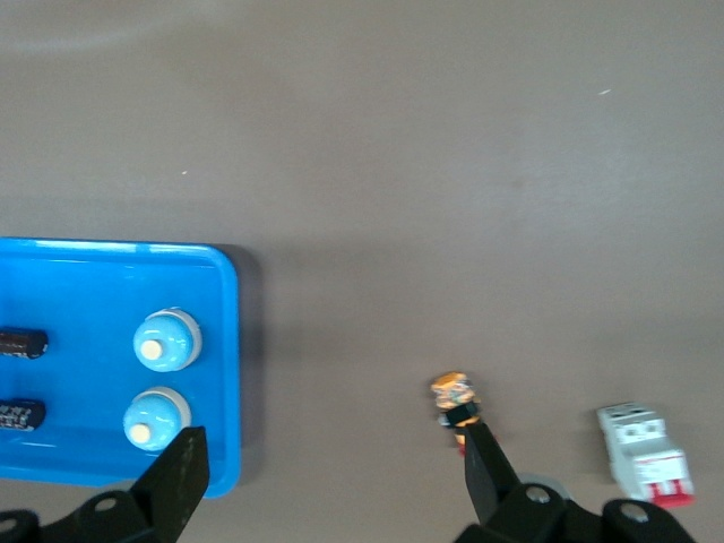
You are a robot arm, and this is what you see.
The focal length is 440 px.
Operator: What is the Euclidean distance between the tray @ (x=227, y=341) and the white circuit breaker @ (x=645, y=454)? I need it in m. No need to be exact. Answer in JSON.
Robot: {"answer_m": 0.38}
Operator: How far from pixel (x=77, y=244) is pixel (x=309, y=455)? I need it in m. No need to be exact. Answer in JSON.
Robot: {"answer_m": 0.32}
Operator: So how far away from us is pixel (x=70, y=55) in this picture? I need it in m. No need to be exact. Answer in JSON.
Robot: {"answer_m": 0.44}
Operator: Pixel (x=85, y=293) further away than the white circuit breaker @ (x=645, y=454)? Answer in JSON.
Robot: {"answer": true}
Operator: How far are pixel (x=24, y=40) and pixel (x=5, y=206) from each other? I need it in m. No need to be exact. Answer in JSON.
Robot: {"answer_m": 0.17}
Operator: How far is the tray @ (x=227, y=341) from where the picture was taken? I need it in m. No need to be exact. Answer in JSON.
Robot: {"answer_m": 0.42}
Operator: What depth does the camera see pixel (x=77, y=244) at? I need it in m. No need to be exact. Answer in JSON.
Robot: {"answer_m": 0.43}
